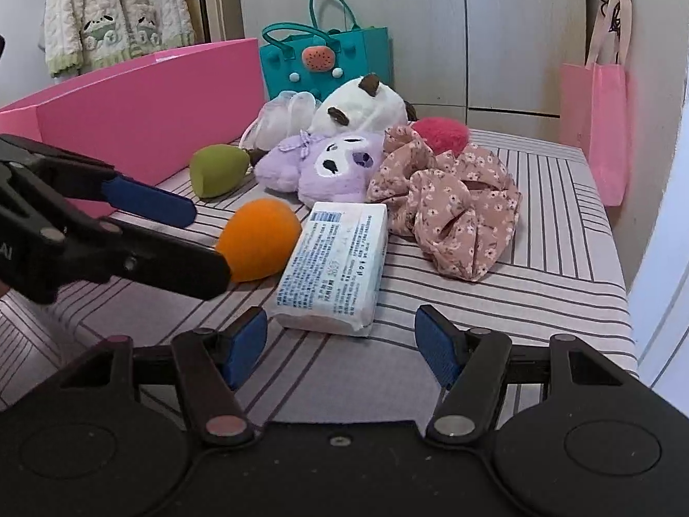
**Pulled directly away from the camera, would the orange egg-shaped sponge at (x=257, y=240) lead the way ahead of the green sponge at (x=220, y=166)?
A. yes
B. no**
B

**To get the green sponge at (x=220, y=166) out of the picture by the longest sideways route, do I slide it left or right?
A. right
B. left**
A

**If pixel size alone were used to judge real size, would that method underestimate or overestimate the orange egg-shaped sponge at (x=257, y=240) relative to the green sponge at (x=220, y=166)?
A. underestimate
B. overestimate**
B

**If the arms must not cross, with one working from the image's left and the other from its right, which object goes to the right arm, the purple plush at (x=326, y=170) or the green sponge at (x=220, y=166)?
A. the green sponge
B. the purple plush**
B

